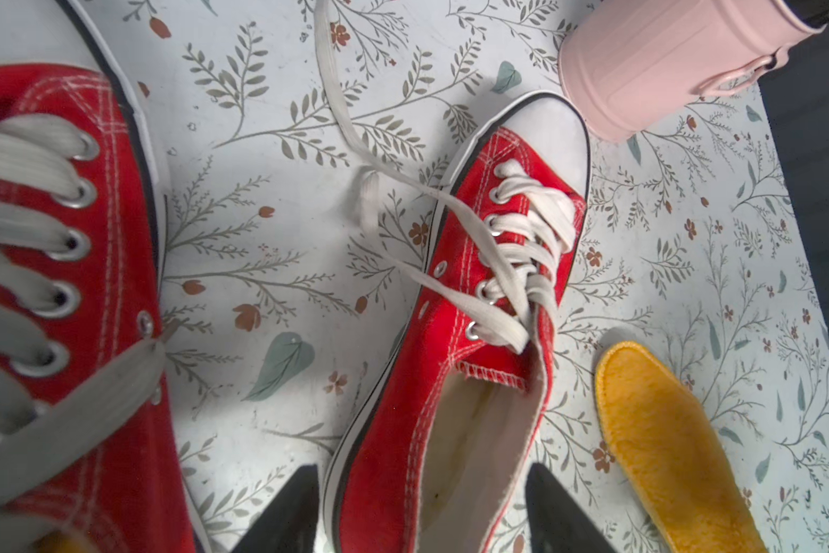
If the camera moved only as far as the red sneaker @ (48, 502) is away, would it still fall short of the yellow insole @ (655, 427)?
Yes.

Would the yellow insole need a longer hook than the red sneaker to pull it in to the camera?
Yes.

In image coordinates where x increases rightward, what sign, negative or positive, does the horizontal displacement from the yellow insole to the red sneaker have?
Negative.

A tray lid slides in from the camera's right side. Which is hidden first: the yellow insole or the red sneaker?
The yellow insole.

